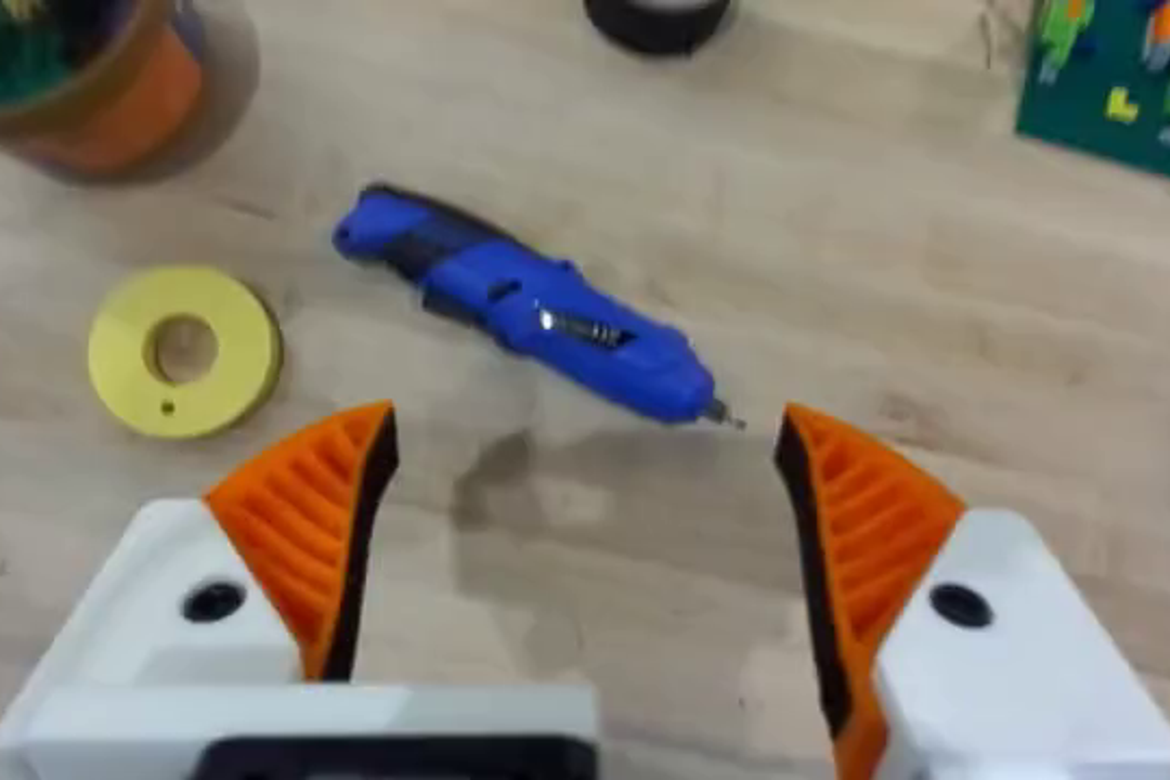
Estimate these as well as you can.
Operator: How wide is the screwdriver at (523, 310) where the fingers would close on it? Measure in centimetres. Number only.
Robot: 5.2
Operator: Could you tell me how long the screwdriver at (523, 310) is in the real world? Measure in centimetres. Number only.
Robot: 20.2
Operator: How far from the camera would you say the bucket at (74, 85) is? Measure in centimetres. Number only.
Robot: 32.5
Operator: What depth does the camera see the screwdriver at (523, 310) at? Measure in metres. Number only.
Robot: 0.377
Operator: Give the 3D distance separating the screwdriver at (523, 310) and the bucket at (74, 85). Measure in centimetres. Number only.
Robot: 20.8
